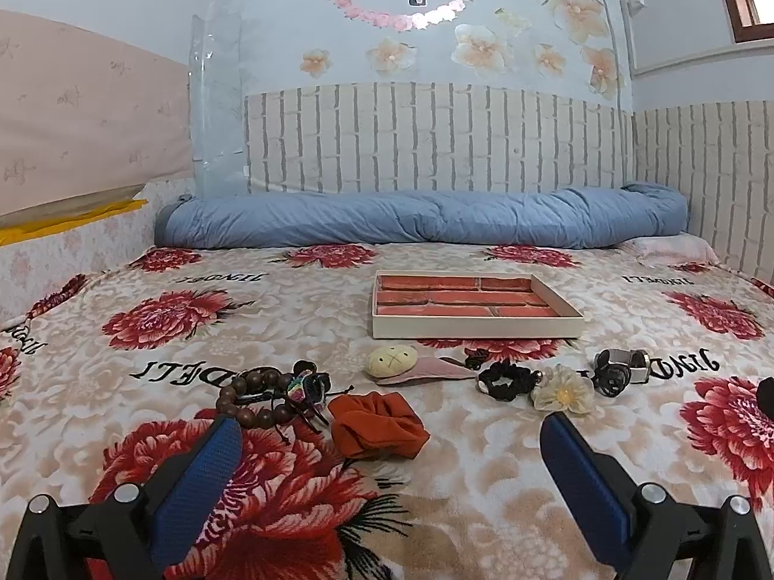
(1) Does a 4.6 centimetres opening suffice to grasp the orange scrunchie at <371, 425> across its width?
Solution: nope
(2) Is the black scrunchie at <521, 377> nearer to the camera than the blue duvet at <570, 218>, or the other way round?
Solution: the black scrunchie
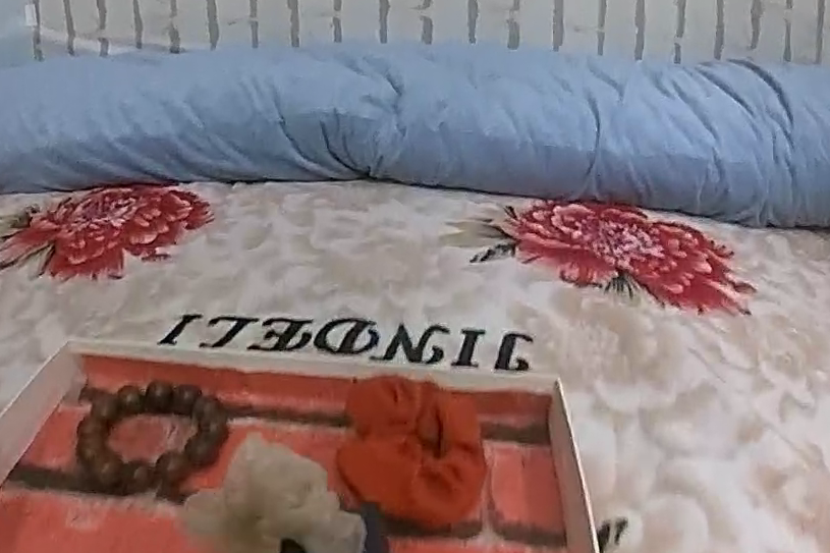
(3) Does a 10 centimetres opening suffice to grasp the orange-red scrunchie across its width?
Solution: yep
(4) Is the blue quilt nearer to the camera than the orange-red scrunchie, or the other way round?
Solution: the orange-red scrunchie
